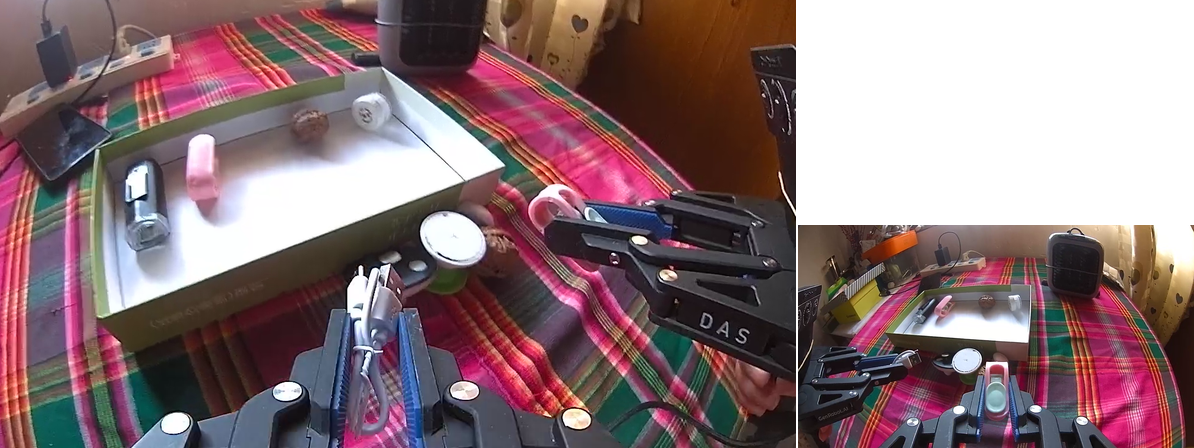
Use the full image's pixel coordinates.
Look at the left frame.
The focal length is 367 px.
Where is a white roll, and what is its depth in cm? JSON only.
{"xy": [372, 110], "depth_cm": 26.8}
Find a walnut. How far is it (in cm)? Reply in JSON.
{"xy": [308, 125], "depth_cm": 25.0}
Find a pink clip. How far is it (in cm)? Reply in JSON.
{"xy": [202, 174], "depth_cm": 20.7}
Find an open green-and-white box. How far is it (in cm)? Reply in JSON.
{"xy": [278, 281], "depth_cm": 17.3}
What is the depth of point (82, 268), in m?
0.18
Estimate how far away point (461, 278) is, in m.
0.19
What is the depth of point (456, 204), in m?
0.21
